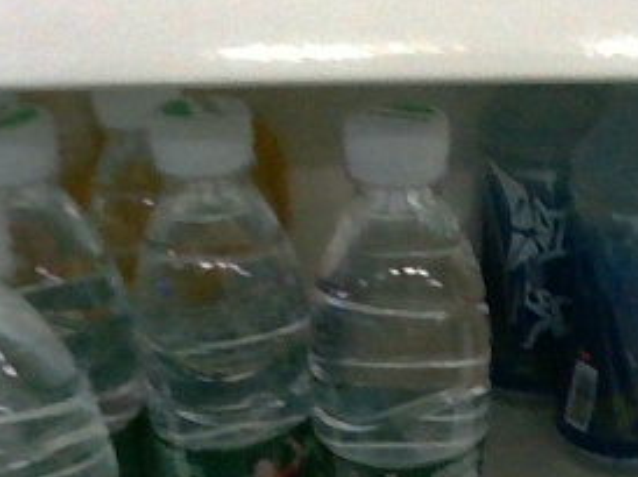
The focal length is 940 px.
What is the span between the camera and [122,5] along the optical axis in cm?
15.1

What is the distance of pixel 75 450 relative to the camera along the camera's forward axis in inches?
9.56

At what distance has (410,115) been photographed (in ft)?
0.955

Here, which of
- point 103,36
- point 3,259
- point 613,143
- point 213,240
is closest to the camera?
point 103,36

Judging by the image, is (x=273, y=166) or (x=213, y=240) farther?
(x=273, y=166)

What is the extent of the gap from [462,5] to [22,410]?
15.0 centimetres

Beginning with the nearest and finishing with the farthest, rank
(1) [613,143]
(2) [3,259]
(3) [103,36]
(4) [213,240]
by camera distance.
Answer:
(3) [103,36], (2) [3,259], (4) [213,240], (1) [613,143]

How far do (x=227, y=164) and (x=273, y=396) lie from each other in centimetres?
7.9

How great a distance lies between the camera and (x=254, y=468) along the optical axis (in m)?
0.320

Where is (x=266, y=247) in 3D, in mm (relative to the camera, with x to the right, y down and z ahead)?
(-17, 3, 311)

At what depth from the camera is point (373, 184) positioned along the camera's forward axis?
291 millimetres

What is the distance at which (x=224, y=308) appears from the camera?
0.307 metres

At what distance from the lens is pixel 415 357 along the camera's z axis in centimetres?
29.6

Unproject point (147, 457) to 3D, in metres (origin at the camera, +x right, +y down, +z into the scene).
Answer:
(-0.062, 0.081, 0.345)

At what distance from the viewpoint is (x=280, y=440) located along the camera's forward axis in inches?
12.69

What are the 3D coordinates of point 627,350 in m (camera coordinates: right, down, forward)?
(0.147, 0.053, 0.432)

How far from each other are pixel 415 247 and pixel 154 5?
0.159m

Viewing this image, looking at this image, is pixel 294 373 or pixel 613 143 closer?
pixel 294 373

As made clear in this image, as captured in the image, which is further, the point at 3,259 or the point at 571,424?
the point at 571,424

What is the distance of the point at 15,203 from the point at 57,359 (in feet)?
0.267

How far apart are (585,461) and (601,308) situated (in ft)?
0.299

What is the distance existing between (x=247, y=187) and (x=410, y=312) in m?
0.068

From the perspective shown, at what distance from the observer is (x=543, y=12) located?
0.484 feet
